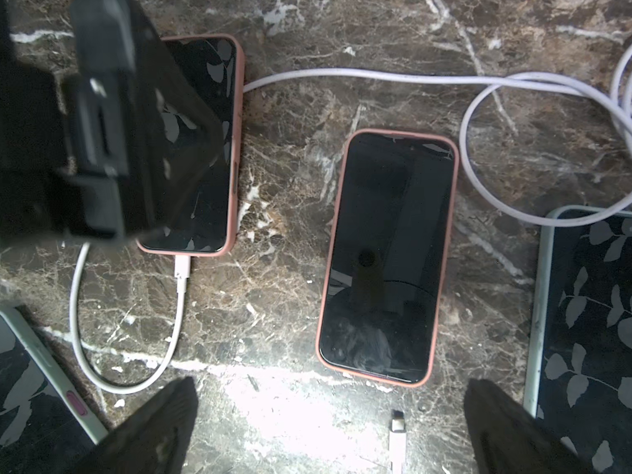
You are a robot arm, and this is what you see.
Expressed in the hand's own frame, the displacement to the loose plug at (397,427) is 4.5 centimeters right, 9.8 centimeters down and 4.6 centimeters forward.
